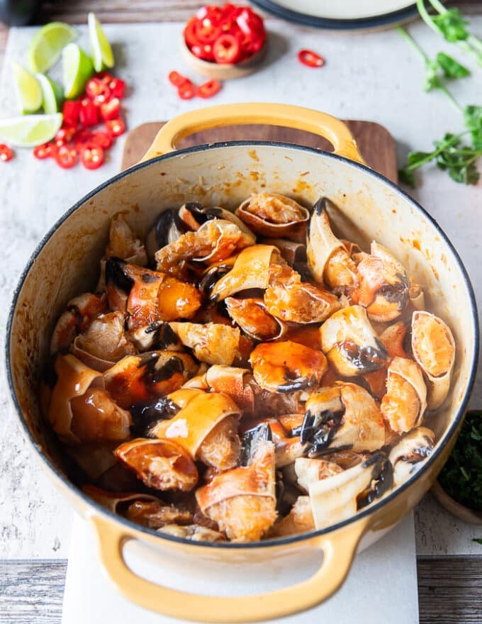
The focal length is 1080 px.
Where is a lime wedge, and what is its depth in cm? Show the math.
Position in the image: (99, 45)
Edges: (91, 13), (105, 68)
Size in pixels = sqrt((105 - 91)**2 + (68 - 13)**2) = 57 px
Real size ~ 4.4 cm
Depth = focal length * real size / size in pixels = 1080 * 4.4 / 57 = 83.4 cm
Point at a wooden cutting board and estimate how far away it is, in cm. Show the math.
Position in the image: (362, 133)
Edges: (126, 137), (394, 146)
Size in pixels = sqrt((394 - 126)**2 + (146 - 137)**2) = 268 px
Real size ~ 18.8 cm
Depth = focal length * real size / size in pixels = 1080 * 18.8 / 268 = 75.8 cm
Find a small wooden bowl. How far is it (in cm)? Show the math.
Position in the image: (223, 67)
Edges: (186, 62), (259, 64)
Size in pixels = sqrt((259 - 186)**2 + (64 - 62)**2) = 73 px
Real size ~ 5.6 cm
Depth = focal length * real size / size in pixels = 1080 * 5.6 / 73 = 82.8 cm
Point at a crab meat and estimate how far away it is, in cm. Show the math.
Position in the image: (243, 497)
Edges: (225, 532), (272, 443)
Size in pixels = sqrt((272 - 225)**2 + (532 - 443)**2) = 101 px
Real size ~ 5.2 cm
Depth = focal length * real size / size in pixels = 1080 * 5.2 / 101 = 55.6 cm
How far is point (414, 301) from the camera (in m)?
0.629
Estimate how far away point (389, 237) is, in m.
0.659
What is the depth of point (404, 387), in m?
0.589
